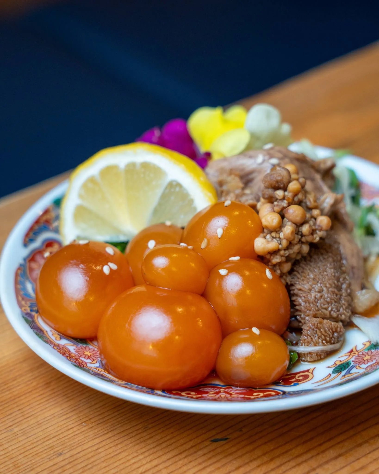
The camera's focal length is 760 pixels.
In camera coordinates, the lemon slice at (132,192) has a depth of 268 millimeters.
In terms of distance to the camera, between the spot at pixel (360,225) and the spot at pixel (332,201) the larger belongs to the spot at pixel (360,225).
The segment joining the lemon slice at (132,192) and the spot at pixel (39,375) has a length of 74 millimeters.
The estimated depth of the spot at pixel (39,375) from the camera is 231 millimeters.
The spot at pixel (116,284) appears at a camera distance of 226 millimeters.
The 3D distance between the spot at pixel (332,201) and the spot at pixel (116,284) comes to 73 millimeters.
